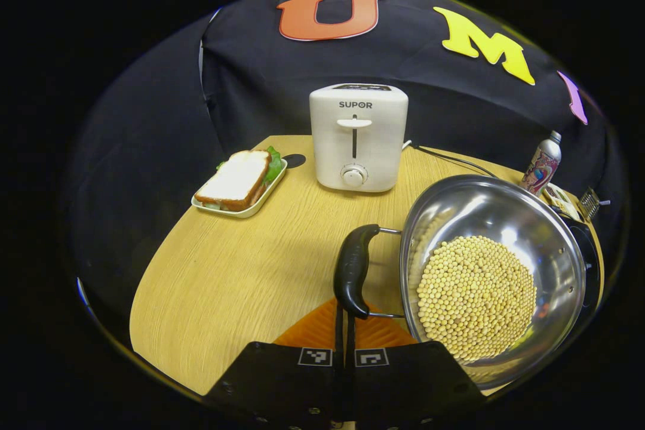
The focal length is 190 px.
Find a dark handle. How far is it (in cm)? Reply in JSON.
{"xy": [353, 260], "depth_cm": 11.5}
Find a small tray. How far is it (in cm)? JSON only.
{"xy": [244, 214], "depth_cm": 21.4}
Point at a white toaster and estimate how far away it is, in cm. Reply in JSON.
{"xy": [358, 111], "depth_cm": 16.9}
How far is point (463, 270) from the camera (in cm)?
16.9
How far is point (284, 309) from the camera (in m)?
0.147
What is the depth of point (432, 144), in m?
0.466
